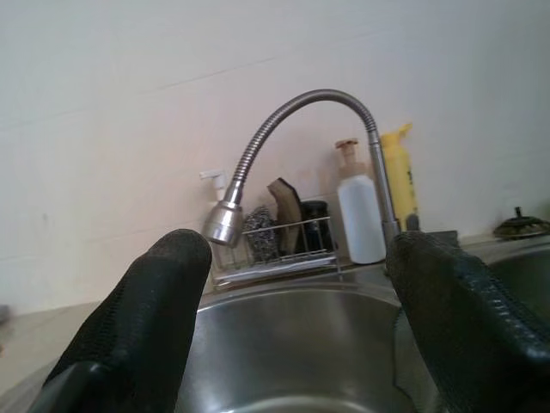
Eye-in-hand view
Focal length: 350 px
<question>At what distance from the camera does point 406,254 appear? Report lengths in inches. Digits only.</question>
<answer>3.6</answer>
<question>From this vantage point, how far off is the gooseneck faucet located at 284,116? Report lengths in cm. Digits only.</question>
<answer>41.3</answer>
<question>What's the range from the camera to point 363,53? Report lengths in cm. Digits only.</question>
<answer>55.6</answer>
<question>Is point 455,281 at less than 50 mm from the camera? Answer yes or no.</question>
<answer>no</answer>
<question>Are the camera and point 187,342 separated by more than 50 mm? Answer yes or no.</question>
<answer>yes</answer>
